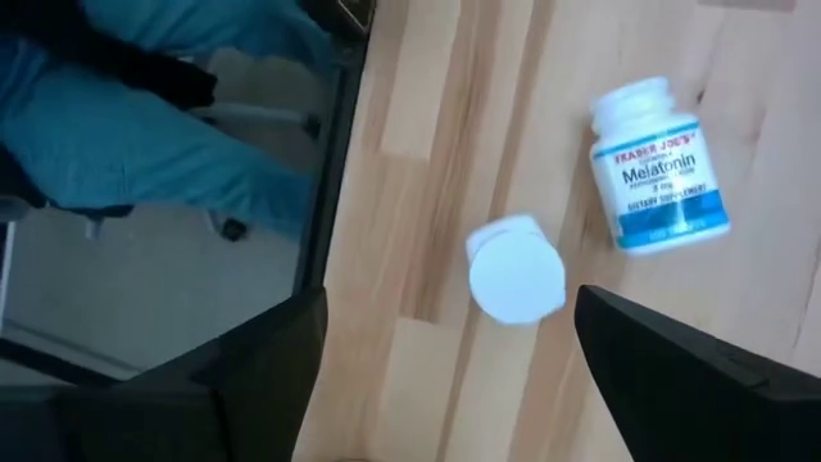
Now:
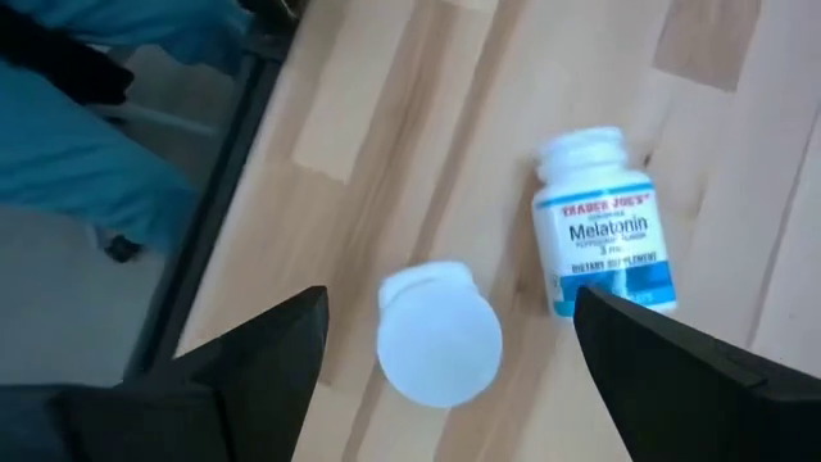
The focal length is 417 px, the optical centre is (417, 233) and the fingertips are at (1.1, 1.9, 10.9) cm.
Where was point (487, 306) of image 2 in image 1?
[551, 246]
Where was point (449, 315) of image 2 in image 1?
[522, 256]
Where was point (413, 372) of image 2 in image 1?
[500, 299]
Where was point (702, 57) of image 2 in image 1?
out of view
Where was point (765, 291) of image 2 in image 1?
out of view
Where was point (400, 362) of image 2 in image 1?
[491, 293]
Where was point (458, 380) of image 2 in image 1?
[534, 302]
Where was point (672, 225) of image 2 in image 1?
[727, 153]
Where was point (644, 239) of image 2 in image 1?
[693, 173]
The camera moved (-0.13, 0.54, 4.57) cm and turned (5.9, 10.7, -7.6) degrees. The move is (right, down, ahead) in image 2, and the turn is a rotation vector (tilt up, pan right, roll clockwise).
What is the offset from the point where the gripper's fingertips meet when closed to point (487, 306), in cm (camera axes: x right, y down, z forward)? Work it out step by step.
Match in image 1: (551, 246)
Lens distortion: small
Corrected for the turn = (551, 246) rotated by (-5.9, -10.7, 7.6) degrees = (465, 300)
Disparity in x = 465 - 487 = -22 px
Pixels from centre = 465 - 417 = 48 px
Depth = (focal length · move right - pixels from centre · move ahead) / disparity = (417 · (-0.13) - 48 · 4.57) / (-22) = (-54.21 - 219.36) / (-22) = -273.57 / (-22) = 12.4 cm
Right of the camera = (x - centre x) · depth / focal length = (487 - 417) · 12.4 / 417 = 2.1 cm
Down from the camera = (y - centre y) · depth / focal length = (306 - 233) · 12.4 / 417 = 2.2 cm
From the fingertips = (right, down, depth) - fingertips = (2.1, 2.2, 12.4) - (1.1, 1.9, 10.9) = (1.0, 0.3, 1.5) cm
Between the fingers? maybe
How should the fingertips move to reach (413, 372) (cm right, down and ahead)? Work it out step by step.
Match in image 1: (500, 299)
Lens distortion: small
Corrected for the turn = (500, 299) rotated by (-5.9, -10.7, 7.6) degrees = (410, 348)
Disparity in y = 348 - 372 = -24 px
Pixels from centre = 348 - 233 = 115 px
Depth = (focal length · move down - pixels from centre · move ahead) / disparity = (417 · 0.54 - 115 · 4.57) / (-24) = (225.18 - 525.55) / (-24) = -300.37 / (-24) = 12.5 cm
Right of the camera = (x - centre x) · depth / focal length = (413 - 417) · 12.5 / 417 = -0.1 cm
Down from the camera = (y - centre y) · depth / focal length = (372 - 233) · 12.5 / 417 = 4.2 cm
From the fingertips = (right, down, depth) - fingertips = (-0.1, 4.2, 12.5) - (1.1, 1.9, 10.9) = (-1.2, 2.3, 1.6) cm
Between the fingers? no
